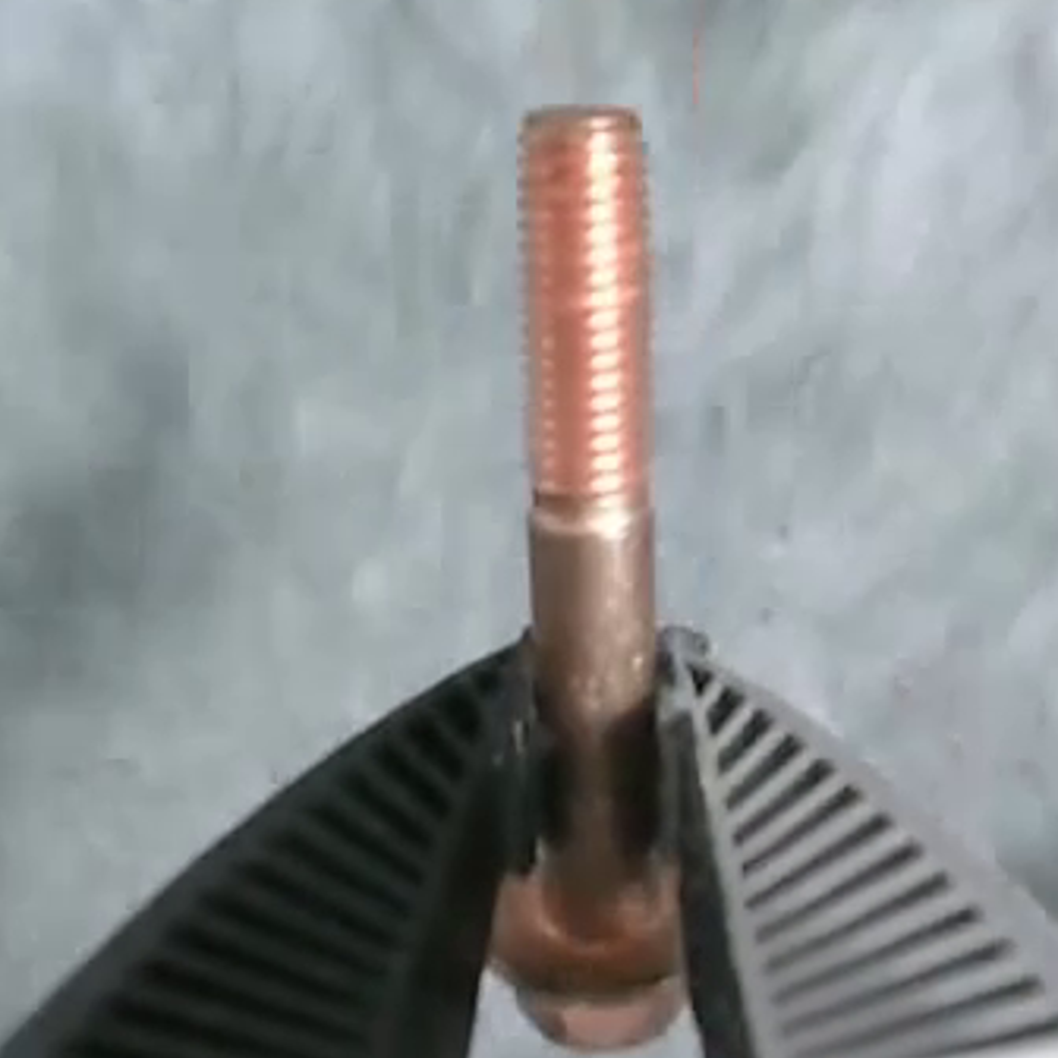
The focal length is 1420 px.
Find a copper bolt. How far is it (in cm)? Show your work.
Pixel: (584, 332)
Opposite edges: (559, 112), (589, 1046)
Span in the image = √((589 - 559)² + (1046 - 112)²) = 934 px
Physical span ≈ 8.3 cm
Depth = focal length × physical span / span in the image = 1420 × 8.3 / 934 = 12.6 cm
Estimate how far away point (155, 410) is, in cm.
22.2
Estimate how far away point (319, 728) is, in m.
0.242
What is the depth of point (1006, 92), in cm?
19.6
